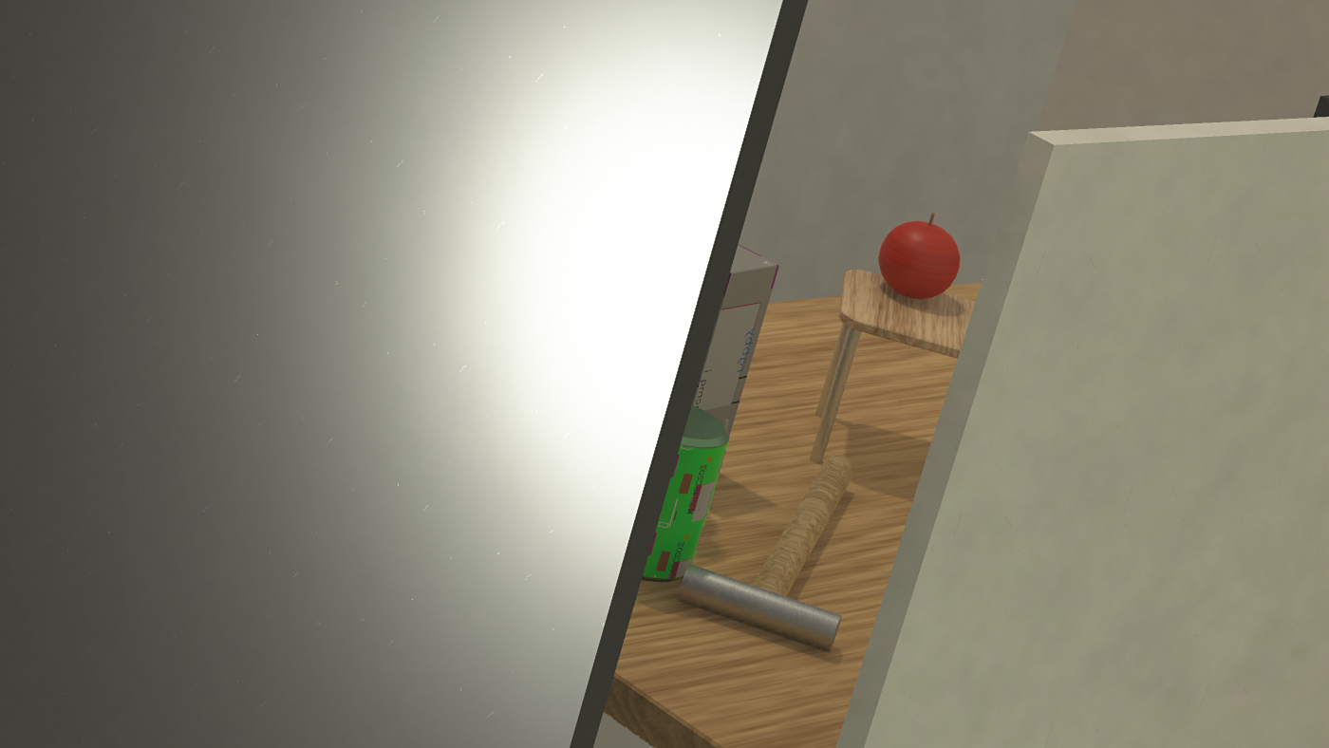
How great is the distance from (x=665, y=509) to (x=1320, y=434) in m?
0.446

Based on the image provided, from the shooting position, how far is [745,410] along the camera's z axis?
2.962 m

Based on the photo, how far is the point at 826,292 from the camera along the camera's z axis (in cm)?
385.9

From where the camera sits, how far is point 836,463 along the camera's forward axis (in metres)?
2.834

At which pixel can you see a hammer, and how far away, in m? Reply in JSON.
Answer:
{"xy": [779, 571], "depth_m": 2.610}

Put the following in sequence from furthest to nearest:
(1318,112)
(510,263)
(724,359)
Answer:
(1318,112), (724,359), (510,263)

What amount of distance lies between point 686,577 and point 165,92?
531mm

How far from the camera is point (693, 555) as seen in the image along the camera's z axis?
8.578ft

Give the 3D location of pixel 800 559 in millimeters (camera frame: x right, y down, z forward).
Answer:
(96, 131, 2655)

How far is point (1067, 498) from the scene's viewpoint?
2331mm

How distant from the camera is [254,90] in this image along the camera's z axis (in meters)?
2.218

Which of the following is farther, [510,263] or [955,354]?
[955,354]

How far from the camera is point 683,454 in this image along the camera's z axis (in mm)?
2563

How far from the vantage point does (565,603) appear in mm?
2072

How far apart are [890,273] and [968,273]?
44.19 inches

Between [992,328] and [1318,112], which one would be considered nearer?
[992,328]

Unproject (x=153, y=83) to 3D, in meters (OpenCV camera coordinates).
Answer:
(-0.310, -0.177, 2.282)

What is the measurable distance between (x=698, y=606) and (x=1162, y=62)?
10.970 ft
